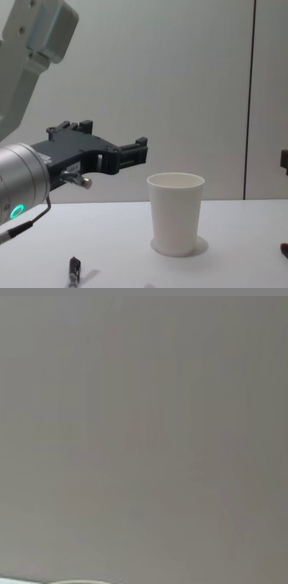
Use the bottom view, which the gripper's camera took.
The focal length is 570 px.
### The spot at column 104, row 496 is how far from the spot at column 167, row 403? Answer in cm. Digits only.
12.0

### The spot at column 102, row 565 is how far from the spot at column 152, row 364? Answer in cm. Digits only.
22.2

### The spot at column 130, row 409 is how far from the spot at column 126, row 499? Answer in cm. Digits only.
9.2

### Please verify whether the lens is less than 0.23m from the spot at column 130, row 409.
nope

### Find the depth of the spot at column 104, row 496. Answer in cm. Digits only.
59.3

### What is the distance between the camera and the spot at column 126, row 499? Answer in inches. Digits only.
23.0

